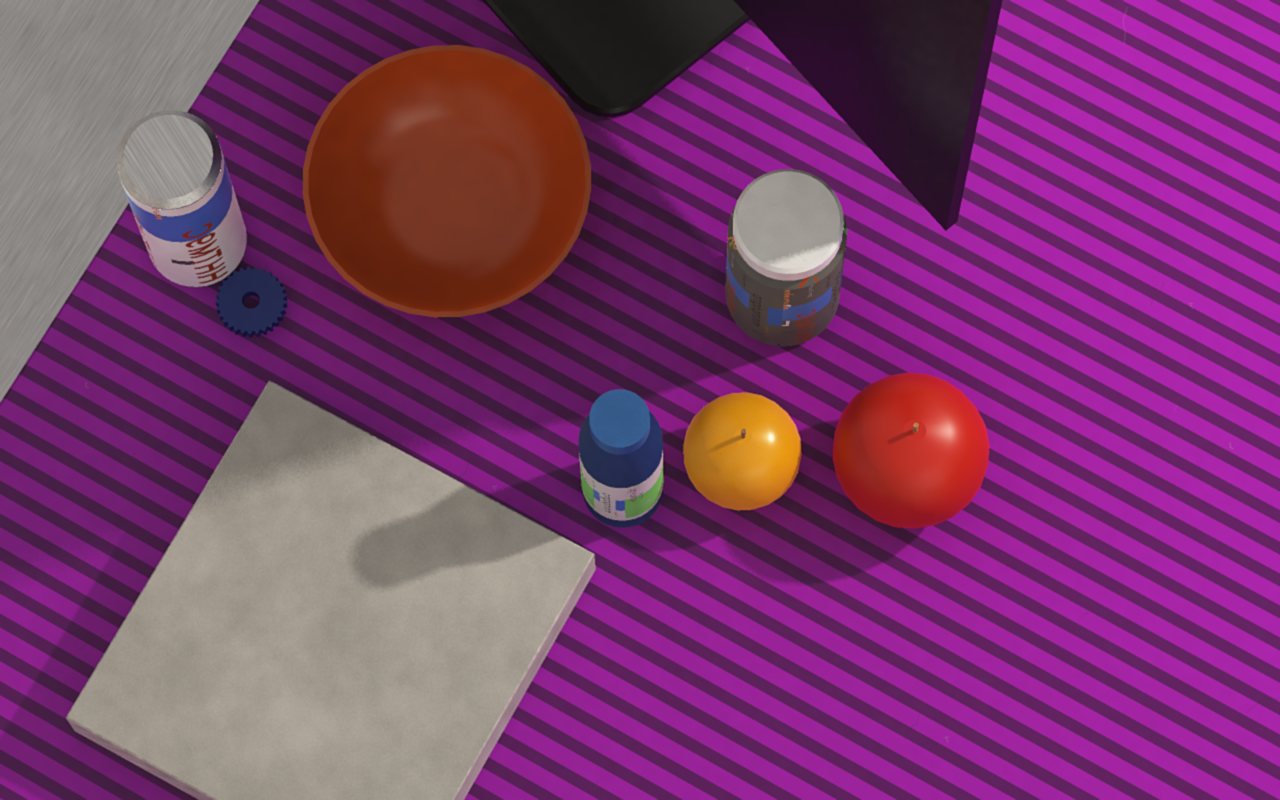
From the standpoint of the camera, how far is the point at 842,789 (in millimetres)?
2097

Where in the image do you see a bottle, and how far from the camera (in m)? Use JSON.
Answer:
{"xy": [621, 460], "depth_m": 2.034}

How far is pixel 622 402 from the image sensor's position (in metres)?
2.020

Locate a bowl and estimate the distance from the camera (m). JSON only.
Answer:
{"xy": [446, 181], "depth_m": 2.189}

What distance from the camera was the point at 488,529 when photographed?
82.77 inches

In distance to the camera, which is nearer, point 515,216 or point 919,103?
point 919,103

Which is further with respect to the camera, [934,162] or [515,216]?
[515,216]

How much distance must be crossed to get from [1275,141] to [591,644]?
459 mm

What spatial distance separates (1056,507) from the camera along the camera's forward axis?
2.139 m

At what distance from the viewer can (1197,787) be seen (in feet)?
6.875

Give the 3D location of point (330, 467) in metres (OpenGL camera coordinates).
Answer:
(-0.160, -0.035, -2.112)

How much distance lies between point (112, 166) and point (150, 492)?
93.4cm

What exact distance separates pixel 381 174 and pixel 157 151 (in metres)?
0.169

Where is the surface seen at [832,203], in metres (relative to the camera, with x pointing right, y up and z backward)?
(0.097, 0.099, -2.058)

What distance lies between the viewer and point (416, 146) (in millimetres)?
2194

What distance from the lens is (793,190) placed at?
2.060 meters

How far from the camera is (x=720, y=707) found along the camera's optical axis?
83.05 inches

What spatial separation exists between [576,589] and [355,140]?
27.6 centimetres

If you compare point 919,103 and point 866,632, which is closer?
point 919,103
